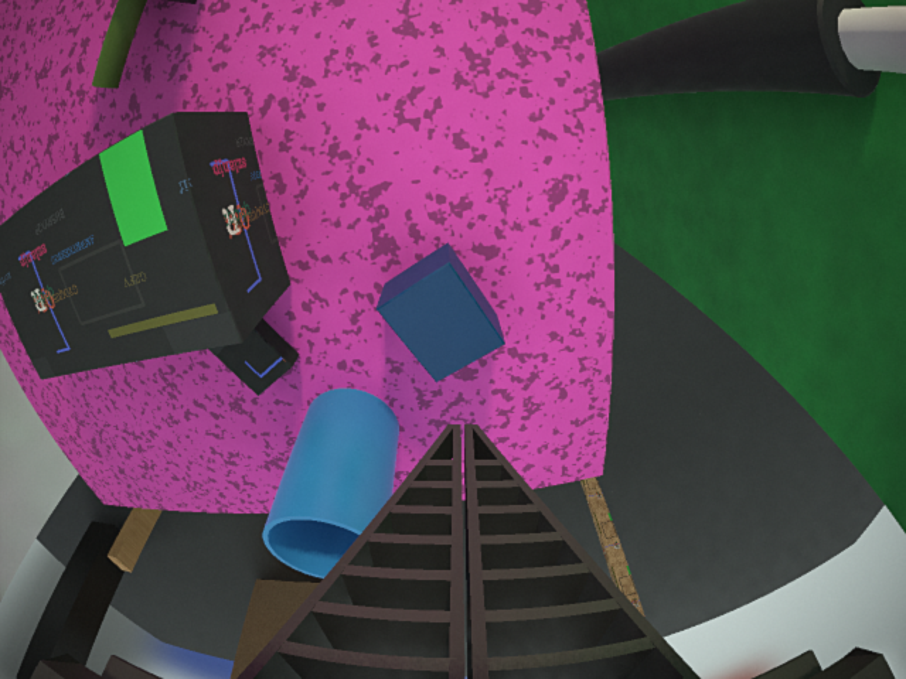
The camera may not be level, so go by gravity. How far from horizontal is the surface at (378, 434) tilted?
Approximately 90°.
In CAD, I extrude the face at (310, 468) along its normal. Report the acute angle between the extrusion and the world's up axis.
Approximately 90°.
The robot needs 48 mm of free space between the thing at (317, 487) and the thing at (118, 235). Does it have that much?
Yes.
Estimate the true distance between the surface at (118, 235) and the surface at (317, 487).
Approximately 159 mm.
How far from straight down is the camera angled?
Approximately 29°.
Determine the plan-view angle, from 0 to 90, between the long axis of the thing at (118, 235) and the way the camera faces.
Approximately 85°.
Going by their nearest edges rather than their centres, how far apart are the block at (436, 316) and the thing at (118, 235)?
Approximately 58 mm.
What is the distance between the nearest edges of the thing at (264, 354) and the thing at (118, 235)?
Approximately 4 mm.
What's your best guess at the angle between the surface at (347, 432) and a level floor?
Approximately 90°.
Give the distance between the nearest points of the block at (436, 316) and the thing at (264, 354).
Approximately 77 mm.
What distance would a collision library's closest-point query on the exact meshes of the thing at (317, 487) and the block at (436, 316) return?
Approximately 56 mm.
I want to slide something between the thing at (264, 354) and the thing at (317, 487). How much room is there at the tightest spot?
Approximately 32 mm.
